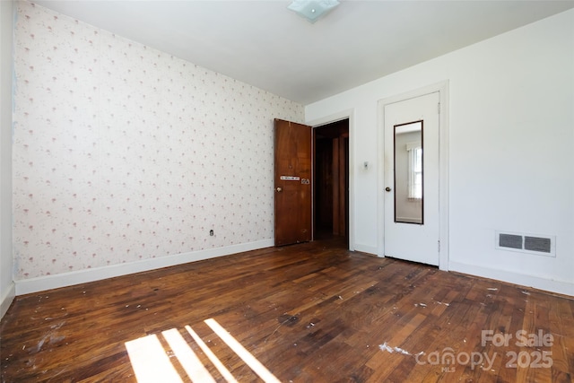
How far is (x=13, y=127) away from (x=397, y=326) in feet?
12.4

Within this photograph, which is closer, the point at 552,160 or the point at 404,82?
the point at 552,160

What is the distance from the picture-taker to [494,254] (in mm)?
2682

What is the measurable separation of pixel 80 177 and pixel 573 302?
16.3 ft

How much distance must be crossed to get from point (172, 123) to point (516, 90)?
4.13m

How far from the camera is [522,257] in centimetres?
251

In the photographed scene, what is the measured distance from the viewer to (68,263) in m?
2.49

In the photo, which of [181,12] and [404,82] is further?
[404,82]

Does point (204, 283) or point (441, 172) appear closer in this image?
point (204, 283)

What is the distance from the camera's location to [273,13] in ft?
7.85

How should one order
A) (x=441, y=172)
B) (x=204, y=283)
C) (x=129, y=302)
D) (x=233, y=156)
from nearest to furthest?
(x=129, y=302)
(x=204, y=283)
(x=441, y=172)
(x=233, y=156)

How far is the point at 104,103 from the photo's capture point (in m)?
2.71

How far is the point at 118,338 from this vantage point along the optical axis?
160 cm

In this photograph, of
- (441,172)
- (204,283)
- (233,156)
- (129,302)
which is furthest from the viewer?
(233,156)

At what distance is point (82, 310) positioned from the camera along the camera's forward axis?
6.47ft

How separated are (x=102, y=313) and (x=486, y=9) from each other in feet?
14.6

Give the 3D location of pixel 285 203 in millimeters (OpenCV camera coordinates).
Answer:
(-26, 222, 4488)

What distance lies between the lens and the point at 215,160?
3684mm

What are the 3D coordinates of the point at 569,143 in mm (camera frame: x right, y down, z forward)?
(2745, -463, 2291)

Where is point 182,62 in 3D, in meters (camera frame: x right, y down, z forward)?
(-1.48, -1.83, 3.33)

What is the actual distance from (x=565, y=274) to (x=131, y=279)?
14.8 feet

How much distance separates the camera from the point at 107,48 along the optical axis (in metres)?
2.73

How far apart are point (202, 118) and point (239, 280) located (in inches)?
93.7
